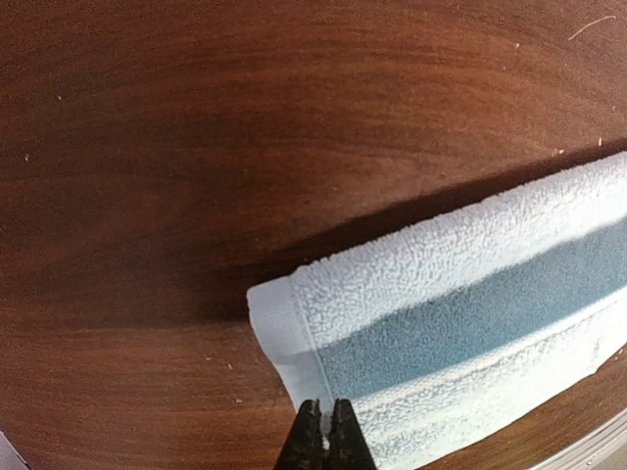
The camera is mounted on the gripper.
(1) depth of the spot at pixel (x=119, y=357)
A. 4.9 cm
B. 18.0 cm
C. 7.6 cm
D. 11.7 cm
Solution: D
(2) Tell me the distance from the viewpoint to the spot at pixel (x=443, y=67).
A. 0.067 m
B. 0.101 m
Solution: B
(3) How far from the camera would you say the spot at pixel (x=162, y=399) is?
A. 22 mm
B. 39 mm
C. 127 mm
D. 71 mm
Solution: C
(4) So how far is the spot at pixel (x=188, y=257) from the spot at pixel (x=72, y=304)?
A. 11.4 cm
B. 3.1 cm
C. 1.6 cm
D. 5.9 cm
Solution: D
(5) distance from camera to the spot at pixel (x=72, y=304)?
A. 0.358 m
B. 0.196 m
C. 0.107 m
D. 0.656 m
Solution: C
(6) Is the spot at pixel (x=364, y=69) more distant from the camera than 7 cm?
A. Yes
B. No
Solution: A
